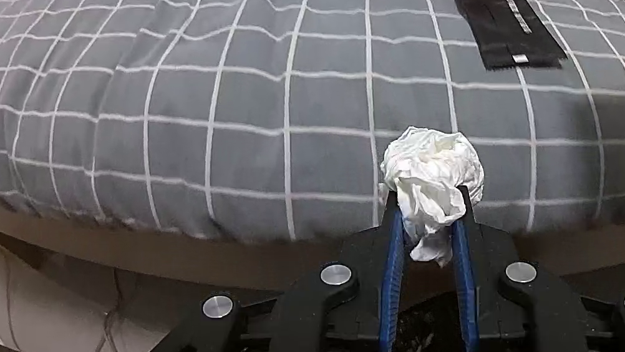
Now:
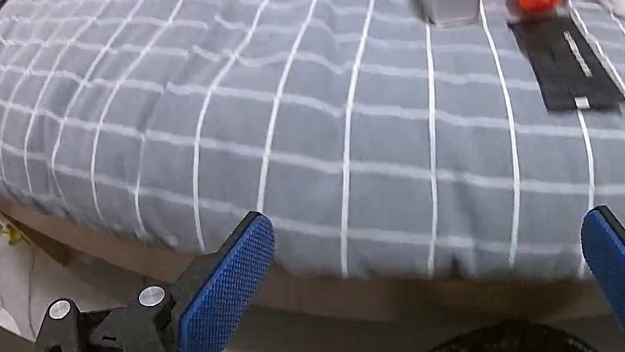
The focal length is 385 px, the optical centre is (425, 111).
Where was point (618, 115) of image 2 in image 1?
[559, 70]
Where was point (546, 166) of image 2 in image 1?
[485, 122]
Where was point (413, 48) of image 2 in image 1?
[351, 14]
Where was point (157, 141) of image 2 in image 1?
[109, 124]
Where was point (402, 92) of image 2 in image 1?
[339, 58]
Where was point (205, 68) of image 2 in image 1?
[152, 48]
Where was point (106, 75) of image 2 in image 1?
[59, 64]
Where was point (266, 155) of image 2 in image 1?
[211, 127]
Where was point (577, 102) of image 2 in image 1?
[516, 58]
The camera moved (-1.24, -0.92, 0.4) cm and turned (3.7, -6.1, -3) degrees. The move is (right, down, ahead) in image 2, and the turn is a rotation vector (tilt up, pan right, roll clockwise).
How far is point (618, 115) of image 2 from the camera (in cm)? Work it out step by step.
In image 1: (559, 70)
Lens distortion: too large to triangulate
Depth by eye ≈ 23.9 cm
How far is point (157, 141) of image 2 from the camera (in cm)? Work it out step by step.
In image 1: (109, 124)
Lens distortion: too large to triangulate
Depth by eye ≈ 20.0 cm
